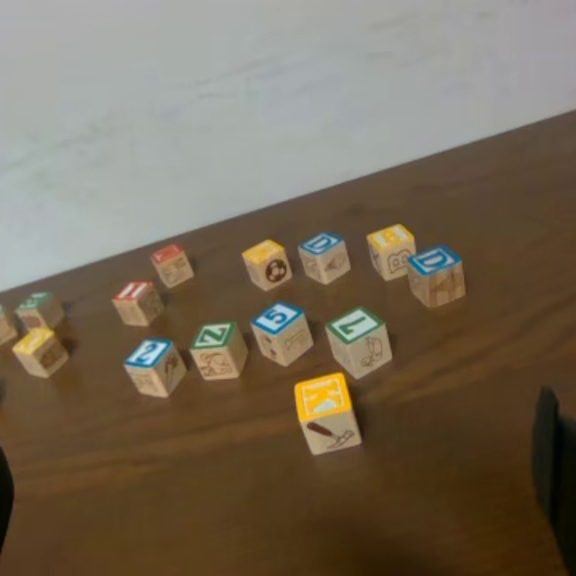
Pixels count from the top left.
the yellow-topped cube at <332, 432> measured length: 0.042 meters
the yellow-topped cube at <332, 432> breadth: 0.029 meters
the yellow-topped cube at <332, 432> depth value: 0.291 meters
